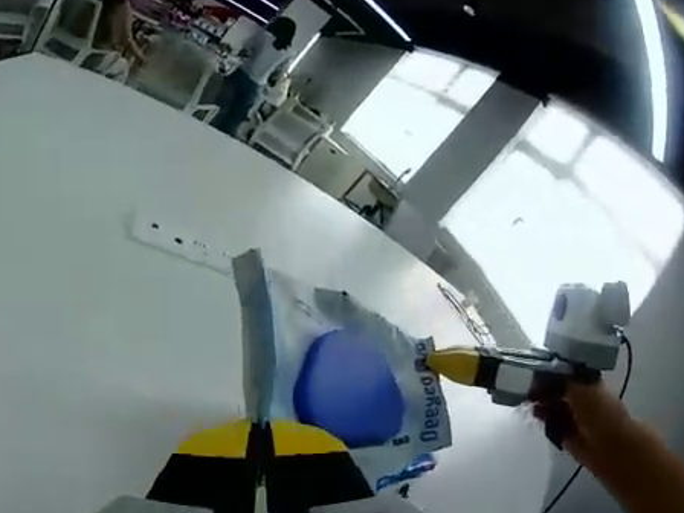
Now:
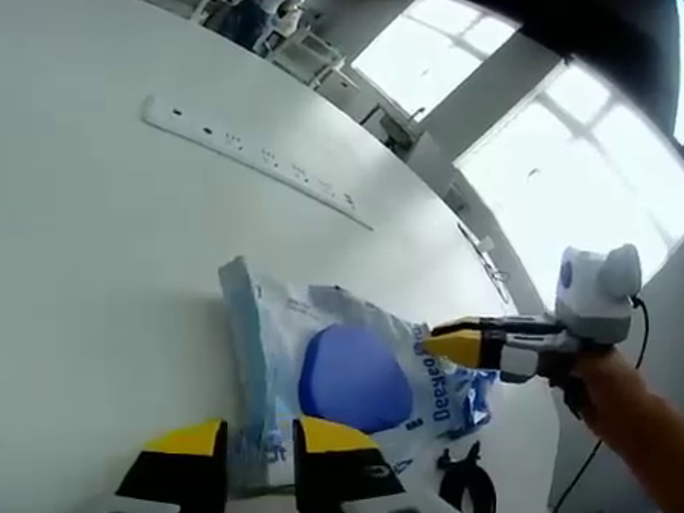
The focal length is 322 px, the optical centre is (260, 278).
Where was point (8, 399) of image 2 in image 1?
[48, 426]
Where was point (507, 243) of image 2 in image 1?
[494, 293]
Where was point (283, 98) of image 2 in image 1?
[257, 189]
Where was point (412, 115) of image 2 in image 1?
[399, 176]
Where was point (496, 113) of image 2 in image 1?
[479, 167]
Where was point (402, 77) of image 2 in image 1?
[388, 139]
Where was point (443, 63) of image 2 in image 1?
[427, 121]
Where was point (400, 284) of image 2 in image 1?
hidden
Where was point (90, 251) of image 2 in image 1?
[97, 341]
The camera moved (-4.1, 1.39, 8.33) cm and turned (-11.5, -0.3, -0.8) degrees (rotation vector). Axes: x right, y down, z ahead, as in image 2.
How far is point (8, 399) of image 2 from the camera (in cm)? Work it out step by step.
Same point in image 1: (48, 426)
Lens distortion: too large to triangulate
Estimated depth ≈ 8.1 cm
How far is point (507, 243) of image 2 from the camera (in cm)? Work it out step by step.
Same point in image 1: (494, 293)
Lens distortion: too large to triangulate
Estimated depth ≈ 181.7 cm
